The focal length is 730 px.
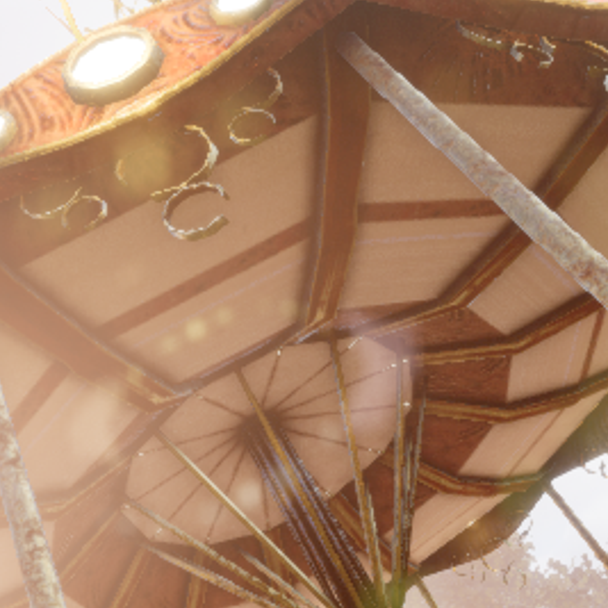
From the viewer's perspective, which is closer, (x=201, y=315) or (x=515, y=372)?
(x=201, y=315)

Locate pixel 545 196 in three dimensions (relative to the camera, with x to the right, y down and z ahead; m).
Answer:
(1.38, -0.59, 4.57)

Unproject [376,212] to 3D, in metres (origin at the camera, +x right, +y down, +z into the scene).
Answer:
(0.36, -0.46, 4.04)

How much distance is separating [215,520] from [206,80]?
4.79m

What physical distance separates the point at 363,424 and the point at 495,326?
5.59ft

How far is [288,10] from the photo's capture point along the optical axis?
2.98 m

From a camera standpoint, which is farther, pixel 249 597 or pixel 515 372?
pixel 515 372

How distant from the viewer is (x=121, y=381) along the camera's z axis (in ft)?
12.7

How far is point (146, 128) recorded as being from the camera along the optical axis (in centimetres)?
281

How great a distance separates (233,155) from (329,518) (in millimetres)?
3270

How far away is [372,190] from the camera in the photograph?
393cm

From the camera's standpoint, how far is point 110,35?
9.92ft

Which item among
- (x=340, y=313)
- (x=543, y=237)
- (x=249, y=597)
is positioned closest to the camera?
(x=543, y=237)

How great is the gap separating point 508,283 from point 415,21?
2.17 metres

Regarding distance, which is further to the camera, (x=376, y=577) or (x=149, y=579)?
(x=149, y=579)

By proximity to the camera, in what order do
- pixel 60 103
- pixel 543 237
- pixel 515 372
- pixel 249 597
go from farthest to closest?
pixel 515 372, pixel 249 597, pixel 60 103, pixel 543 237

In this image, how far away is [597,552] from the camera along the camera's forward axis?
776cm

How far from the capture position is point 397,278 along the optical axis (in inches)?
180

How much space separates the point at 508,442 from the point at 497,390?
3.18 feet

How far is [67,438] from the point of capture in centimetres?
409

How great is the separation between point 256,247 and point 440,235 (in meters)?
1.21

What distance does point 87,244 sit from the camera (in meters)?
3.30

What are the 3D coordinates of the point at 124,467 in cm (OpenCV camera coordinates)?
(-135, 123, 521)
